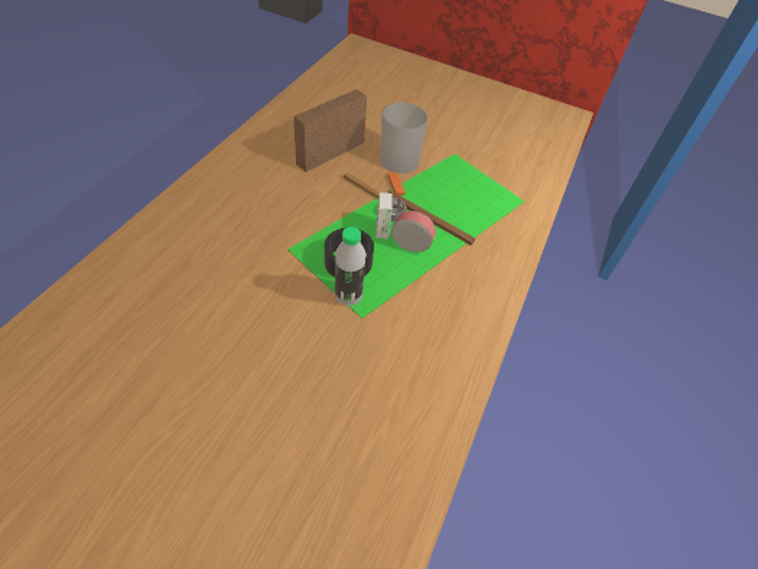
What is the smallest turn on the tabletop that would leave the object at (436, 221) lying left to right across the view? 37°
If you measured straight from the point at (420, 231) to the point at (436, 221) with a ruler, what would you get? 11.6 cm
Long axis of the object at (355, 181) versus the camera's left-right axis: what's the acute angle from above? 38°
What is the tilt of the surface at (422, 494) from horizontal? 0°
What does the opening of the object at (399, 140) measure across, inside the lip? 9.6 cm
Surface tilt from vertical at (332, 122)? 0°
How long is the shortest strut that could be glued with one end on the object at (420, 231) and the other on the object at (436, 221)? 6.1 cm
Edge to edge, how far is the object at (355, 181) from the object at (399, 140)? 8.5 cm
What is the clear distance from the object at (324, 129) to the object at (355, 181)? 6.7 cm
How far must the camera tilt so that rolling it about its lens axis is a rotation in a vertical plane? 51°
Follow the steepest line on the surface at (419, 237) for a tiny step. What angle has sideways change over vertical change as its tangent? 1°
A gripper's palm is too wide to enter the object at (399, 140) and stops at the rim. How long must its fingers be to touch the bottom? 11.8 cm
